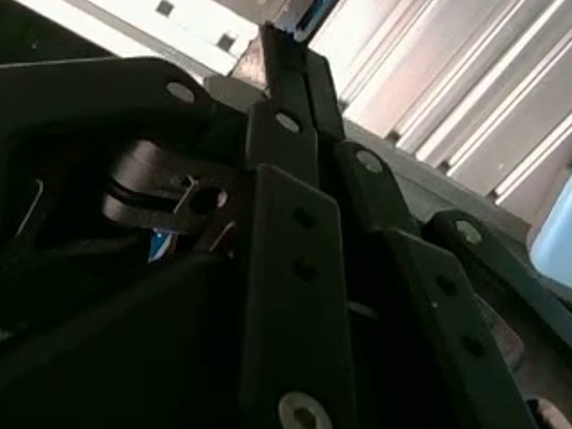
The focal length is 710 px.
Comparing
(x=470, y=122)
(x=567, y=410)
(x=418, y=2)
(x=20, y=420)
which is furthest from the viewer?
(x=470, y=122)

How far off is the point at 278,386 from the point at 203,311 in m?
0.015

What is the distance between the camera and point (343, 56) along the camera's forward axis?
404mm

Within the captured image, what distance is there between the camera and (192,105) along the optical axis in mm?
113

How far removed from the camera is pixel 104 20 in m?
0.391

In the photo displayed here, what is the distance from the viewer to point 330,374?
0.077m

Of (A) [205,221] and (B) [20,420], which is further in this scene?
(A) [205,221]

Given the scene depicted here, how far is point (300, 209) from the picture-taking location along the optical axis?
99mm

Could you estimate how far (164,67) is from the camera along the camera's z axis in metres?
0.117

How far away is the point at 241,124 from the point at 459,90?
0.319 metres

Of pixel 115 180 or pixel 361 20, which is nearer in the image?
pixel 115 180

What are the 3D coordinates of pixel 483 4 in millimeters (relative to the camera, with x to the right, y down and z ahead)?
(108, -114, 385)

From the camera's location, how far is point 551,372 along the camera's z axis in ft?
0.370

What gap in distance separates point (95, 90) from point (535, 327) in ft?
0.251

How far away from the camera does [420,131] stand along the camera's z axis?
1.429 ft

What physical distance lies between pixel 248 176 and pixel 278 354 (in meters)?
0.035

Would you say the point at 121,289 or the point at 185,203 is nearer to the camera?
the point at 121,289

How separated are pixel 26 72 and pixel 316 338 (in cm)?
5.4

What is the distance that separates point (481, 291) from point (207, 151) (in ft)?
0.166

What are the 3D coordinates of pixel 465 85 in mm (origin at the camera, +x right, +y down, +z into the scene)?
(104, -75, 416)

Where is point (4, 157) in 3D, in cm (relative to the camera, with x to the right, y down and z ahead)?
(-3.3, -0.7, 8.1)

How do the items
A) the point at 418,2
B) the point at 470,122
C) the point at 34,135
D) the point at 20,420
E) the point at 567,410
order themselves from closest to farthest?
1. the point at 20,420
2. the point at 34,135
3. the point at 567,410
4. the point at 418,2
5. the point at 470,122

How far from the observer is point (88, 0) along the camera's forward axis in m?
0.385
